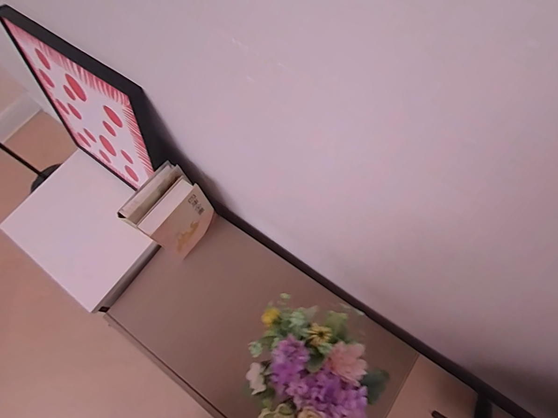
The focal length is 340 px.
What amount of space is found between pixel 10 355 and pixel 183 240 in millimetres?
1246

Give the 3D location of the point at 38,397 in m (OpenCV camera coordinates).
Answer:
(-0.960, 0.753, 1.336)

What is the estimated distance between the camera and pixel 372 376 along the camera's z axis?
561 mm

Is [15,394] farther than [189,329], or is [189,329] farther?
[15,394]

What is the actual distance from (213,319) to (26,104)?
1.369 metres

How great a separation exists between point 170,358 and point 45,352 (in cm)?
77.9

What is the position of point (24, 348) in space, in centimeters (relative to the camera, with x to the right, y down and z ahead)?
(-112.1, 61.4, 147.7)

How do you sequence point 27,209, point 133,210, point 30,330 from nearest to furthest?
1. point 133,210
2. point 27,209
3. point 30,330

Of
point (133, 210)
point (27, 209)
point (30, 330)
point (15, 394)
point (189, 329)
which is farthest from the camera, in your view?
point (30, 330)

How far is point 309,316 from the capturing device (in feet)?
1.960

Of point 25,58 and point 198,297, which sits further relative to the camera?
point 198,297

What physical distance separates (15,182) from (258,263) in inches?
54.43

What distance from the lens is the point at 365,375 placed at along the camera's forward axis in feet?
1.792

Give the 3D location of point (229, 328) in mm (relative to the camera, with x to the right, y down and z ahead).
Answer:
(-170, 408, 1147)

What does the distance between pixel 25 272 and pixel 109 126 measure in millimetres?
1370

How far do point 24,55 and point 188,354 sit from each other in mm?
917

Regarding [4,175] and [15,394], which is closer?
[15,394]

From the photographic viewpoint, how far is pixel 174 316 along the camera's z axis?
106.2 cm

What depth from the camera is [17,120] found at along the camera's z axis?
157.2 cm

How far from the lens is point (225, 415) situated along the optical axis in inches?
43.08

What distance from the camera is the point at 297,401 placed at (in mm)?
474

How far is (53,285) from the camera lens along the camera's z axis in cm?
159.7

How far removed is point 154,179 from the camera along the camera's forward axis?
71.4 centimetres
